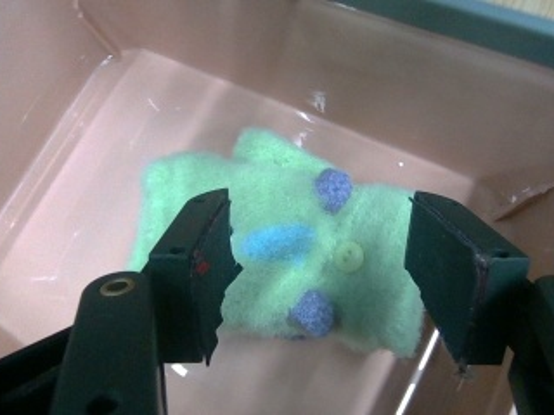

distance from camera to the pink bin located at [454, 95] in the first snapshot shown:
12.8 cm
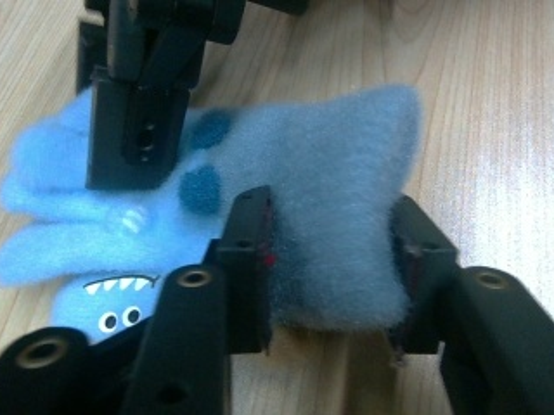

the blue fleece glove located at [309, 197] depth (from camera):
9.2 cm
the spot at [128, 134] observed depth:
10.9 cm
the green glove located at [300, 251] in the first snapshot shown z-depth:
13.3 cm
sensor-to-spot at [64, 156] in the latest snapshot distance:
11.2 cm
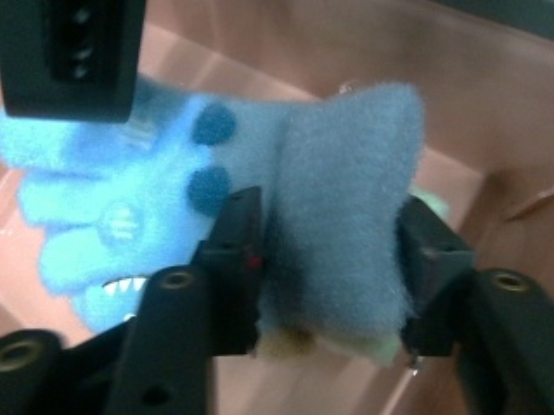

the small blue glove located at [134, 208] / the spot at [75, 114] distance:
2.7 cm
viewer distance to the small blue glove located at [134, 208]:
10.1 cm
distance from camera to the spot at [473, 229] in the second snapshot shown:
10.5 cm
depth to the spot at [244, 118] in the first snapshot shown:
20.0 cm
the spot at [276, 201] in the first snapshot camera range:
13.5 cm
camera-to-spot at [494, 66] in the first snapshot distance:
10.8 cm
